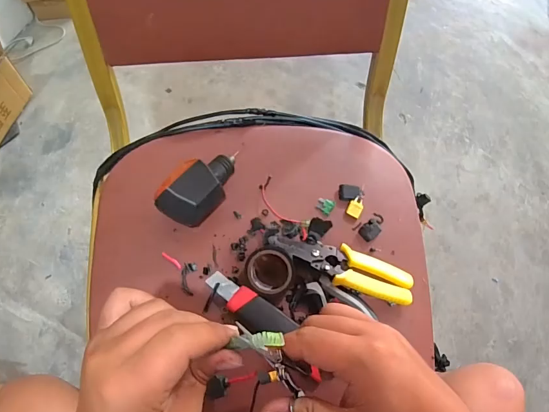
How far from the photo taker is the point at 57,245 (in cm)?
86.1

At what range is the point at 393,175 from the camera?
1.550ft

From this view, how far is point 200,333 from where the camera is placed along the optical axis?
19.6 centimetres

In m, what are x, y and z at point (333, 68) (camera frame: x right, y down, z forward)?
(0.177, -0.405, 1.110)

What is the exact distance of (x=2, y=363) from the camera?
0.728 m

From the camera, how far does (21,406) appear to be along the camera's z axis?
0.865 ft

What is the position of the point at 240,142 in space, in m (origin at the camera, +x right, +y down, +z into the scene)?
(-0.040, -0.078, 0.480)

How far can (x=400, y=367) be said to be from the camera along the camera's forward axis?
210mm

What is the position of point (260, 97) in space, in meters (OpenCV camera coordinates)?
(-0.033, -0.298, 1.055)

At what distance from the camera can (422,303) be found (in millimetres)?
415

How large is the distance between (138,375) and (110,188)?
324 millimetres

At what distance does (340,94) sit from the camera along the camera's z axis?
1.081 metres

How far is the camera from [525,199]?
3.285 feet
